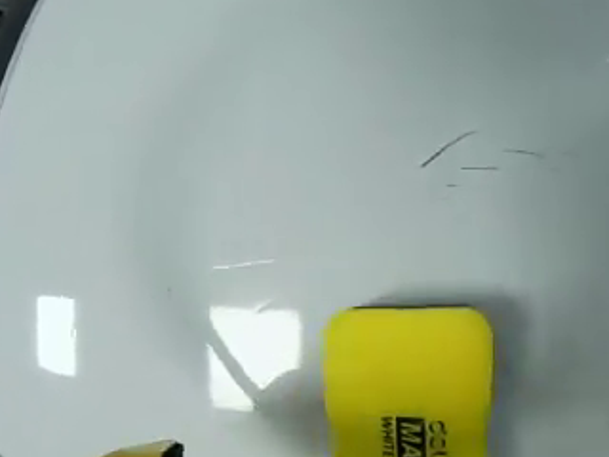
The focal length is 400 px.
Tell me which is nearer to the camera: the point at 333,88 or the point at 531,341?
the point at 531,341

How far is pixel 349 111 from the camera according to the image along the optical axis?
152mm

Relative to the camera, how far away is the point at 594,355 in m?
0.108

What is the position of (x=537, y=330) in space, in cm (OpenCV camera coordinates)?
(7.9, 3.4, 11.7)

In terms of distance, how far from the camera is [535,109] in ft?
0.423

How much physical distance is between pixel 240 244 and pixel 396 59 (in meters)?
0.095

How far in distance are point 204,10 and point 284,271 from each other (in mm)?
148

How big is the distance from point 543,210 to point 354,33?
0.106 m

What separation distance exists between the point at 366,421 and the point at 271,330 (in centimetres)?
5.5

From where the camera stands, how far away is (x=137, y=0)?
0.703ft

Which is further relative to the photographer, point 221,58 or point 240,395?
point 221,58

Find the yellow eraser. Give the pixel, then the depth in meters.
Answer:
(406, 450), 0.099 meters

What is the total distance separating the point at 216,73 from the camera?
177 mm

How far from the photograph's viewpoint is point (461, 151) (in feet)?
0.444

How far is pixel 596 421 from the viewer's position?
103 millimetres

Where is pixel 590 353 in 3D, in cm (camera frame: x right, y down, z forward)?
(9.8, 4.2, 10.9)

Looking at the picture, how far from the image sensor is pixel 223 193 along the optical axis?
0.163 m

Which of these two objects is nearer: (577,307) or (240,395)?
(577,307)
